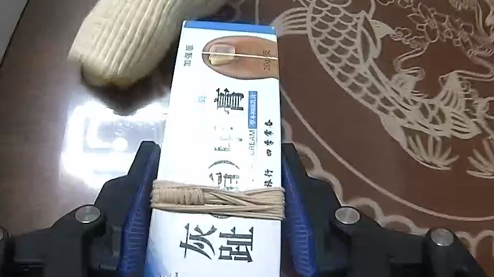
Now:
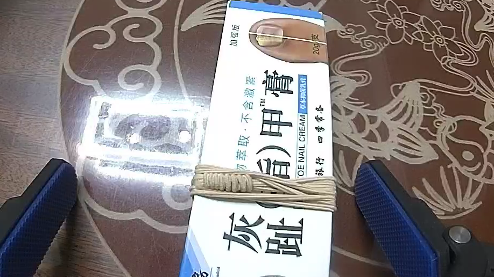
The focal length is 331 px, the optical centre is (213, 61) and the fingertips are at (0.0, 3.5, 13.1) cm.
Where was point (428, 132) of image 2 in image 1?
[470, 113]
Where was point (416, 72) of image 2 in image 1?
[452, 65]
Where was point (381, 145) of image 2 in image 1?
[441, 126]
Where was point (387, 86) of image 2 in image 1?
[437, 78]
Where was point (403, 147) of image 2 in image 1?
[456, 126]
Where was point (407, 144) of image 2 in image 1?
[458, 123]
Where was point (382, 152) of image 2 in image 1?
[440, 135]
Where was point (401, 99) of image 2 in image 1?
[447, 88]
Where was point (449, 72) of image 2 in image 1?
[474, 63]
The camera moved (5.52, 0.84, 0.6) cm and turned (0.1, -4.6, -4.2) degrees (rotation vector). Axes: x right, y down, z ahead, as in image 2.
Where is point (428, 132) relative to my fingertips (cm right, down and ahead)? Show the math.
Match in image 1: (470, 113)
Lens distortion: too large to triangulate
Estimated depth: about 12.5 cm
Right of the camera: about 9.8 cm
Down from the camera: about 3.2 cm
From the fingertips = (right, down, depth) - fingertips = (9.8, 3.2, 12.5) - (0.0, 3.5, 13.1) = (9.8, -0.3, -0.6) cm
Between the fingers? no
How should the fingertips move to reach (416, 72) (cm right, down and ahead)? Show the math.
Match in image 1: (452, 65)
Lens distortion: too large to triangulate
Estimated depth: about 14.5 cm
Right of the camera: about 10.3 cm
Down from the camera: about 0.5 cm
From the fingertips = (right, down, depth) - fingertips = (10.3, 0.5, 14.5) - (0.0, 3.5, 13.1) = (10.3, -3.0, 1.4) cm
Between the fingers? no
